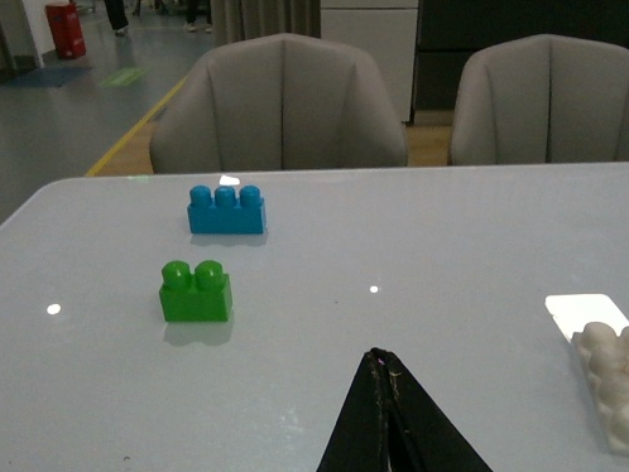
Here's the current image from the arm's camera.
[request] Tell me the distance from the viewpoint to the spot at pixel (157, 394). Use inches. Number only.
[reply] 16.8
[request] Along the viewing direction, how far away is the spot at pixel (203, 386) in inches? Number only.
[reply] 17.1
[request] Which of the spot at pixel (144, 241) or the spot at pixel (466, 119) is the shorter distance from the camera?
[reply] spot at pixel (144, 241)
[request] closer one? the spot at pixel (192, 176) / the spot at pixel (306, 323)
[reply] spot at pixel (306, 323)
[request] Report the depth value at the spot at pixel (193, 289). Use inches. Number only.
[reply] 19.0
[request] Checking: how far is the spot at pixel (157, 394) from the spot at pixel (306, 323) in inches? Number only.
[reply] 6.0
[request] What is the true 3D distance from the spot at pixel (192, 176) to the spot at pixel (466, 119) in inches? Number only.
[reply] 20.2
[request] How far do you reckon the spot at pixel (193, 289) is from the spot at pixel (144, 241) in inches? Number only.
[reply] 7.9
